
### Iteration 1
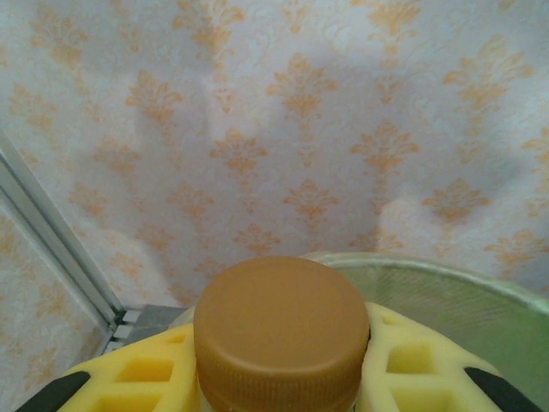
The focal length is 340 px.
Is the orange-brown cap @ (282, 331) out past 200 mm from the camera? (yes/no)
No.

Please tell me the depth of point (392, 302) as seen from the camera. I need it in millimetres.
227 mm.

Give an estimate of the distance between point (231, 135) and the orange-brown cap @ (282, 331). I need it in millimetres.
280 mm.

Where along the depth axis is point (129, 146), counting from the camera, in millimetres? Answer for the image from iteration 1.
362 mm.


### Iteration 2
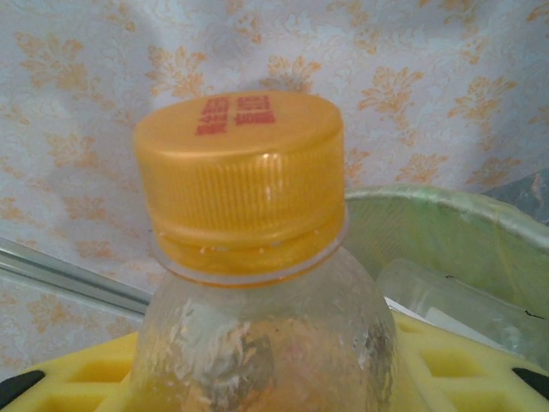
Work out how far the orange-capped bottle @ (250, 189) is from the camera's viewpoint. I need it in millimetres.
59 mm.

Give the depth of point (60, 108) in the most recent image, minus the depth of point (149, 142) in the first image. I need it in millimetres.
-59 mm.

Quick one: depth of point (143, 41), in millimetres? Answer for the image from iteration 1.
287 mm.

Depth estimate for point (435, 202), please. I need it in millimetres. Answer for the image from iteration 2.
174 mm.

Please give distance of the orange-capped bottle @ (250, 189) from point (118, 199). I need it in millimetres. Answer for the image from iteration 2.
379 mm.

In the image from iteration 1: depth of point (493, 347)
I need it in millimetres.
202 mm.

